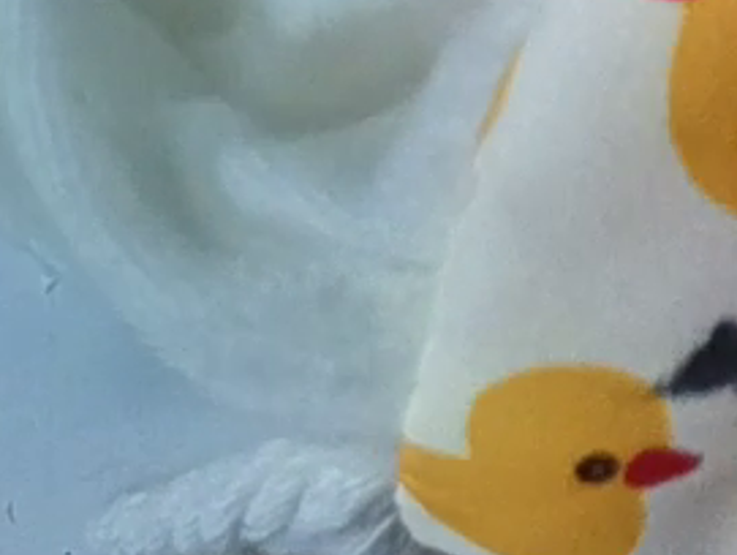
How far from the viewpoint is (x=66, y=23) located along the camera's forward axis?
7.2 cm

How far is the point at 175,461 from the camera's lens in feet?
0.71

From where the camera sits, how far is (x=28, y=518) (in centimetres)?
21.9

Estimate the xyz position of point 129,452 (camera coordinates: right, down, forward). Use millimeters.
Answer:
(-58, 44, 221)

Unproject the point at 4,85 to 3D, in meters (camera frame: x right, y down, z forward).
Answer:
(-0.029, -0.016, 0.071)

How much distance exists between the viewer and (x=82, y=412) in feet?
0.76

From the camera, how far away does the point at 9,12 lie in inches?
2.72

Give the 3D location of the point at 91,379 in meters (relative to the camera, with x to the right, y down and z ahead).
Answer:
(-0.072, 0.027, 0.235)

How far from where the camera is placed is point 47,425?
0.760 feet

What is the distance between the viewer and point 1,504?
0.22 m

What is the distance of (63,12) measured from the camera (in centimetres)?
7.2

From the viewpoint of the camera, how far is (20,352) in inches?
9.67
